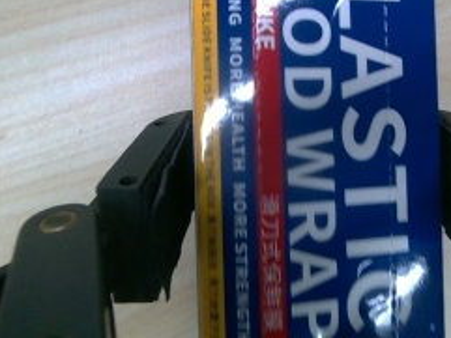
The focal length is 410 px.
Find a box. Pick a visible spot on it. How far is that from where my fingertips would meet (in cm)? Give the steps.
Where the fingertips would meet: pixel (308, 141), depth ≈ 11.4 cm
Box: pixel (319, 200), depth ≈ 8.3 cm
Ahead = object depth - fingertip depth = 8.3 - 11.4 = -3.1 cm
Right of the fingertips ≈ 0.0 cm
Down from the fingertips ≈ 1.0 cm
Total distance = √(ahead² + right² + down²) = √((-3.1)² + 0.0² + 1.0²) = 3.3 cm
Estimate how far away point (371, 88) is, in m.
0.086
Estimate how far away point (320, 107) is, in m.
0.084
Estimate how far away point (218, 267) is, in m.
0.080
